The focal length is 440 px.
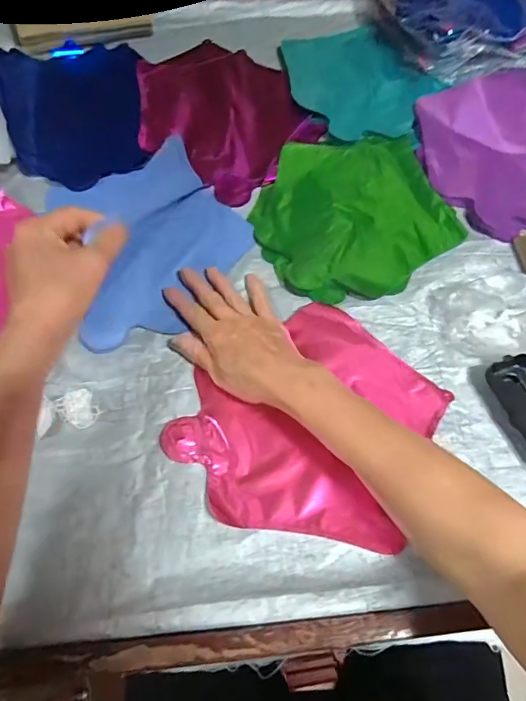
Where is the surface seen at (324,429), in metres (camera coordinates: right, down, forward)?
(0.050, 0.064, 0.359)

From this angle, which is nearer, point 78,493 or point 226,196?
point 78,493

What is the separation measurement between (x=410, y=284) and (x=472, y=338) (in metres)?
0.09

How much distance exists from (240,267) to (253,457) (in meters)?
0.21

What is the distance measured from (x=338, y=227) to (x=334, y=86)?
0.25 m

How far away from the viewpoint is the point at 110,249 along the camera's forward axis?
37.6 cm

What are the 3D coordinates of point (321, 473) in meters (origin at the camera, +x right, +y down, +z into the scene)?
(0.053, 0.111, 0.400)

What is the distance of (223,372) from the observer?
403 millimetres

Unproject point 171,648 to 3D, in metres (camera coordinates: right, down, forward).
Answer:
(-0.067, 0.219, 0.326)

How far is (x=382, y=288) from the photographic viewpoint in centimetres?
48.7

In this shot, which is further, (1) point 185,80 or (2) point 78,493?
(1) point 185,80

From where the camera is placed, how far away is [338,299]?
0.48 metres

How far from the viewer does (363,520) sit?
0.38m

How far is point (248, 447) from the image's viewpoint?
40.9 cm

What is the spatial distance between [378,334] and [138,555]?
0.30 meters

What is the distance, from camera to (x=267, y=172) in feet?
1.83

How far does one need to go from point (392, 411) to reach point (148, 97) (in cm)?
50.2

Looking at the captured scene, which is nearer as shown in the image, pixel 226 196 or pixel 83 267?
pixel 83 267

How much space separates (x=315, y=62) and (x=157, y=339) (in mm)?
485

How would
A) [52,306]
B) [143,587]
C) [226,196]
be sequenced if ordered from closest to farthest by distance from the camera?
1. [52,306]
2. [143,587]
3. [226,196]

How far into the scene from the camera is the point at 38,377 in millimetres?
313

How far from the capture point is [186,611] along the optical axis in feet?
1.11

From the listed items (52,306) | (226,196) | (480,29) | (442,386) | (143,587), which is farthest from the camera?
(480,29)
